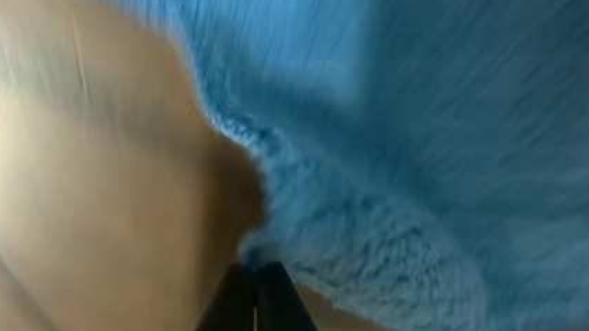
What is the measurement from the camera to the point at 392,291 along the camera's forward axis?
13.9 centimetres

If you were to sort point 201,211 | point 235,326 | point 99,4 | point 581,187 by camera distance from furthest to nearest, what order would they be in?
point 581,187, point 201,211, point 99,4, point 235,326

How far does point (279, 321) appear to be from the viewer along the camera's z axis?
7.1cm

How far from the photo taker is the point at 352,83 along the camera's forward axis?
116 millimetres

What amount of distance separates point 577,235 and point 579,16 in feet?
0.215

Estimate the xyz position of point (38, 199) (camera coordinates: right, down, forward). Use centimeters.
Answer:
(-6.4, 0.9, 10.8)

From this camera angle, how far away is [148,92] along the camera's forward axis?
0.353ft

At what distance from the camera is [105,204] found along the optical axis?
112 millimetres

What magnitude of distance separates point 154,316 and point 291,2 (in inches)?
3.59

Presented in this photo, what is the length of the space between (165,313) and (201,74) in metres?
0.067

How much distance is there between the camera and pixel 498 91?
0.412 feet

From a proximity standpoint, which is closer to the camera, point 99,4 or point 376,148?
point 99,4

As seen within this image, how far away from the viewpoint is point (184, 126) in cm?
11.2

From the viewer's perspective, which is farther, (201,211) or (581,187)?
(581,187)

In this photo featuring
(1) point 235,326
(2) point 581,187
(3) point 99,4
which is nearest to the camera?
(1) point 235,326

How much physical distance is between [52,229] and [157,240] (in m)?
0.027

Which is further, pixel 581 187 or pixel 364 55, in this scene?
pixel 581 187

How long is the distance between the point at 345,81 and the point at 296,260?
51 mm

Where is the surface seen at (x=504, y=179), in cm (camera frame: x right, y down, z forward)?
(5.9, 0.4, 13.5)

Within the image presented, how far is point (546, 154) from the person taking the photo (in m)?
0.134

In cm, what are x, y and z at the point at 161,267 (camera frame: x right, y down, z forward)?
(-3.6, 2.7, 12.1)

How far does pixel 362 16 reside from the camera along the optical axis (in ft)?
0.366

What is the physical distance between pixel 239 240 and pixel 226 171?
20mm
